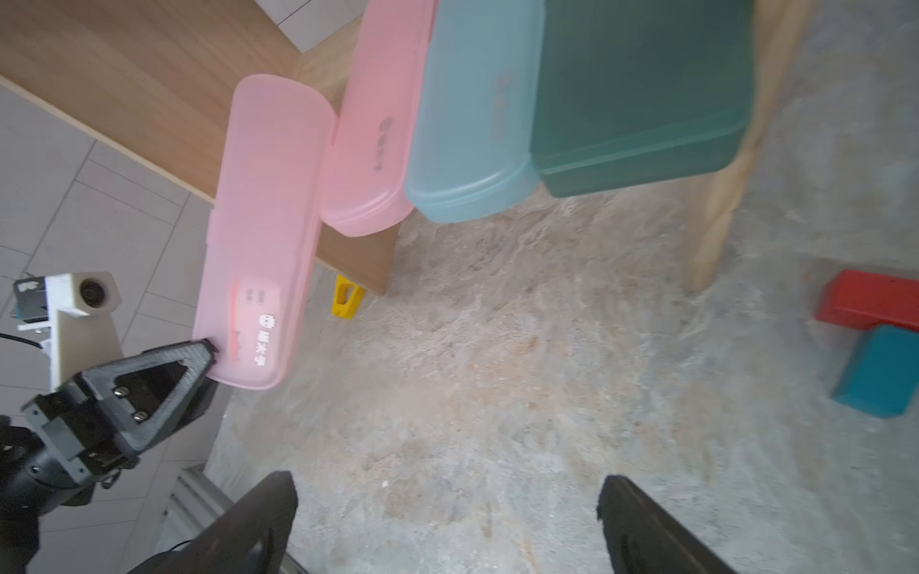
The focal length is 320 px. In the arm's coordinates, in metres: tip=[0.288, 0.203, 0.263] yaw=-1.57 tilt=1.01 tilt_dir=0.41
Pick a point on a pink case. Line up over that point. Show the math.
Pink case: pixel (263, 232)
Going straight down, the gripper lands at: (600, 469)
Gap right in the picture ~ -0.163 m
Gap up in the picture ~ 0.146 m
Picture right, in the arm's axes = (cos(yaw), sin(yaw)) = (cos(-1.57), sin(-1.57)) = (0.001, -1.000)
Picture up, in the arm's axes = (-sin(yaw), cos(yaw)) = (1.000, 0.001)
Move = gap right * picture right + gap up * picture up = -0.163 * (0.001, -1.000) + 0.146 * (1.000, 0.001) = (0.146, 0.163) m
New position = tip + move = (0.288, 0.203) + (0.146, 0.163) = (0.434, 0.366) m
Length of the move = sqrt(0.146**2 + 0.163**2) = 0.219 m
Lined up before moving (within 0.02 m)? 0.219 >= 0.02, so no
